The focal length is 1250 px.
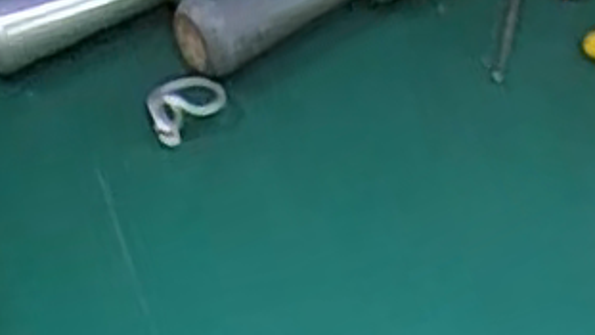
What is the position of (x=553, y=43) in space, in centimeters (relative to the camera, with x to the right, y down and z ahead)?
(7.3, -3.6, 36.3)

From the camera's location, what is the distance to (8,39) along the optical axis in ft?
1.092

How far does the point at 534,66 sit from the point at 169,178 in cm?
10.9

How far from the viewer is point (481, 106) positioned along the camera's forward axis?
34.2 centimetres

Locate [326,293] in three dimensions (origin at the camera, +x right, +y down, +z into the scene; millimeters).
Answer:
(7, 31, 310)

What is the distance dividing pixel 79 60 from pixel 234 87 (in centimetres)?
4.4

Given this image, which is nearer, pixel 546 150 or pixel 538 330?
pixel 538 330

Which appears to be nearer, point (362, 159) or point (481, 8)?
point (362, 159)

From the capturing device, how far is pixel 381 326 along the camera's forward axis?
0.310m

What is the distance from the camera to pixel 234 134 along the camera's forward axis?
1.098ft

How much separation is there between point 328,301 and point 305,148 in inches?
1.78

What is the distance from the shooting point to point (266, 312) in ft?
1.020

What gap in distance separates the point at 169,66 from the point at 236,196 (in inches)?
1.65

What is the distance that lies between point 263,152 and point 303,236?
2.7cm

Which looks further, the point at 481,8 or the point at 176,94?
the point at 481,8

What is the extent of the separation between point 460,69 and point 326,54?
0.121ft

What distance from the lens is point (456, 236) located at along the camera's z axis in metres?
0.318

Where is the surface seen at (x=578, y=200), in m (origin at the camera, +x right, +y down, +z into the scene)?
(0.072, 0.008, 0.330)

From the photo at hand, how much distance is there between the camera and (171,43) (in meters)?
0.342

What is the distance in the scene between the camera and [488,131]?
0.337 meters

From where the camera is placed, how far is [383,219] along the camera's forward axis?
0.320 m
